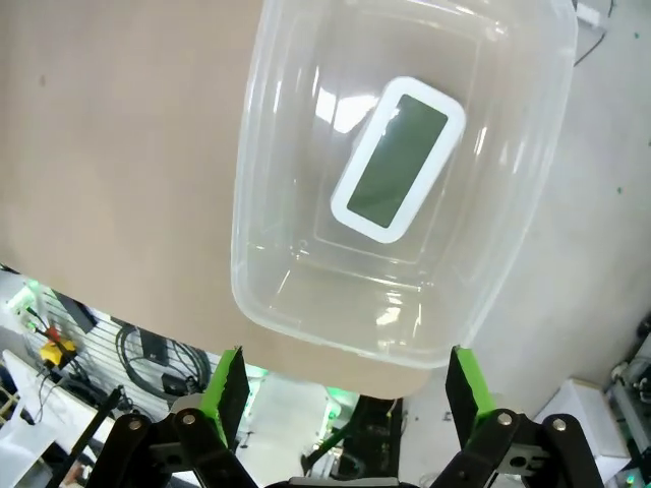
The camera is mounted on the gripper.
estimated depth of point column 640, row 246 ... 113.5 cm
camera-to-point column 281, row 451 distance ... 51.7 cm
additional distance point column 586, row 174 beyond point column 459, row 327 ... 77.9 cm
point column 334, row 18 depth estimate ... 28.9 cm
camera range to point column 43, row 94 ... 37.1 cm
